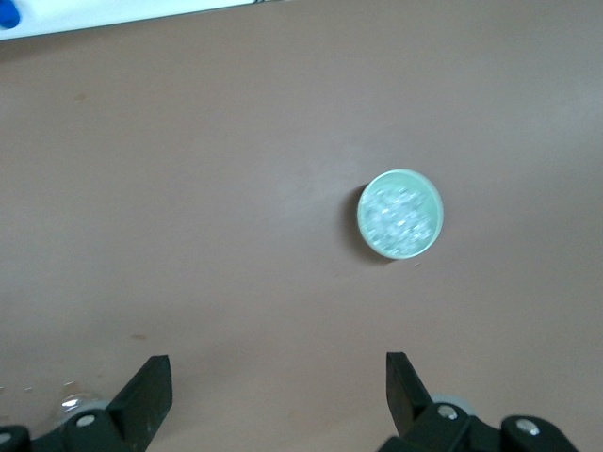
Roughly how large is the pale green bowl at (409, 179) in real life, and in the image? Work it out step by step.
True size: about 13.7 cm
Opposite edges: (400, 169), (400, 258)
Size in pixels = 258 - 169 = 89 px
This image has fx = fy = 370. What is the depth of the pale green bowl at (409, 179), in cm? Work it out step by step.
Depth = focal length * true size / size in pixels = 370 * 13.7 / 89 = 57.0 cm
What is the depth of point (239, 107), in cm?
56.8
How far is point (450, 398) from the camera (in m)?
0.608
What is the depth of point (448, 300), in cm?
61.6
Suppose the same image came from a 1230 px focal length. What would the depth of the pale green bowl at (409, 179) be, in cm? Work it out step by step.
Depth = focal length * true size / size in pixels = 1230 * 13.7 / 89 = 189.3 cm
